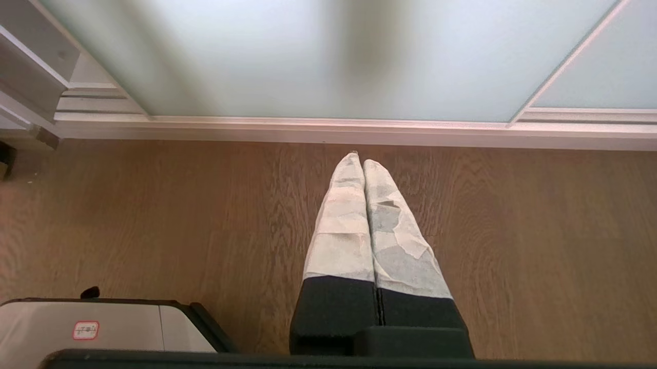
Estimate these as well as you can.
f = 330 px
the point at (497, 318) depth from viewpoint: 662 millimeters.
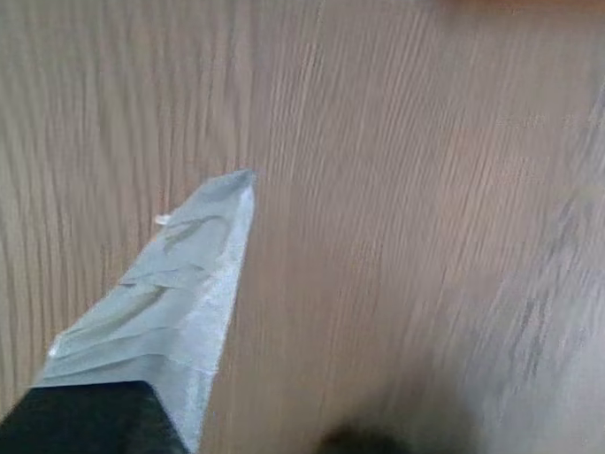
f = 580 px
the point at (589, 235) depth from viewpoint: 510 millimeters.
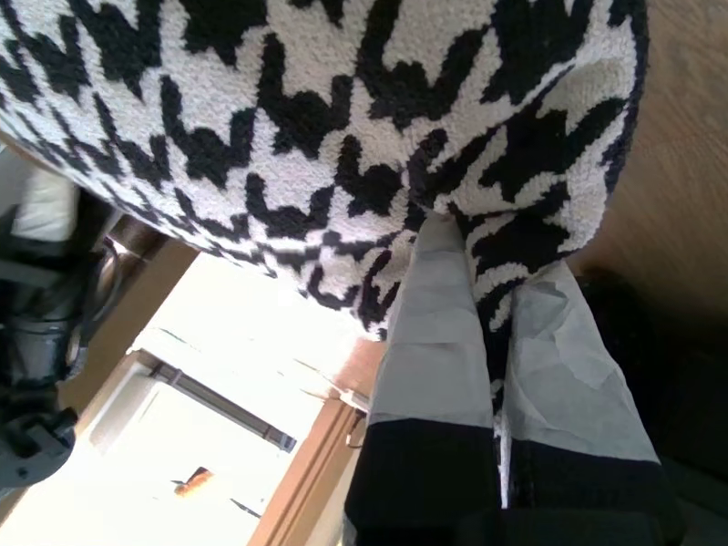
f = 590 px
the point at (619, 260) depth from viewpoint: 504 millimeters.
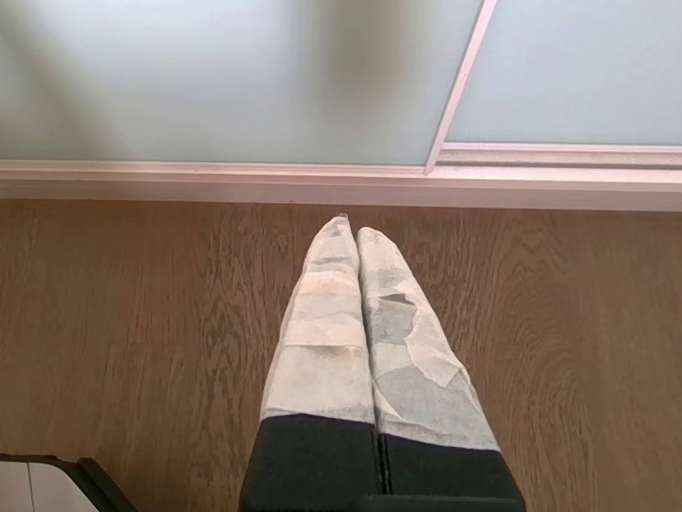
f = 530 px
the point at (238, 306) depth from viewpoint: 734 millimeters.
